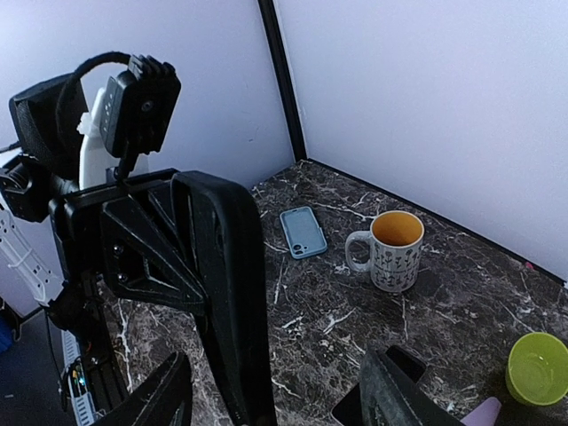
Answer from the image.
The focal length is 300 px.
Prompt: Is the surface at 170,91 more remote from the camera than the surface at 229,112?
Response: no

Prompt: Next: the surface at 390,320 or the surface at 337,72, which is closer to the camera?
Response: the surface at 390,320

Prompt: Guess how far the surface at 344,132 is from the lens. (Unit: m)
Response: approximately 0.776 meters

